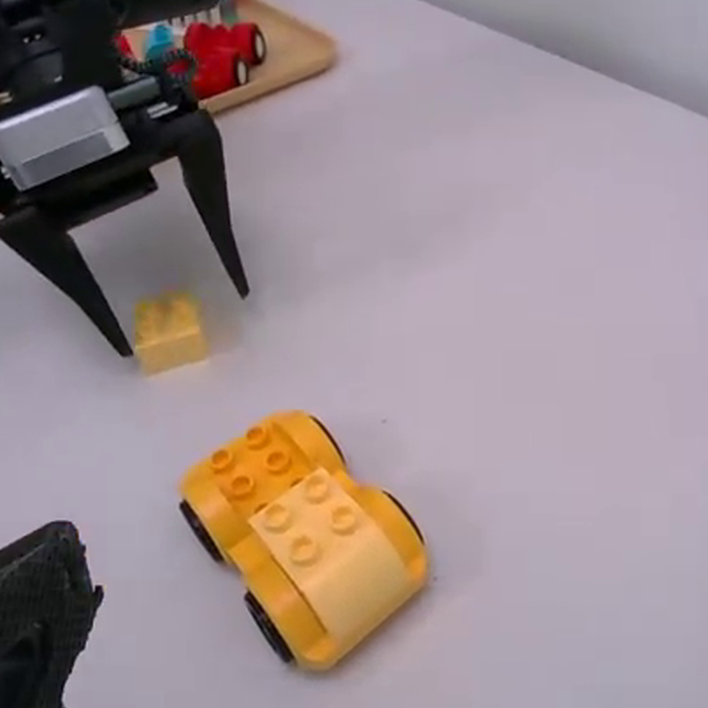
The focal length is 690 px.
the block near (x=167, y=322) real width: 32 mm
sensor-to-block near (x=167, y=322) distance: 332 mm
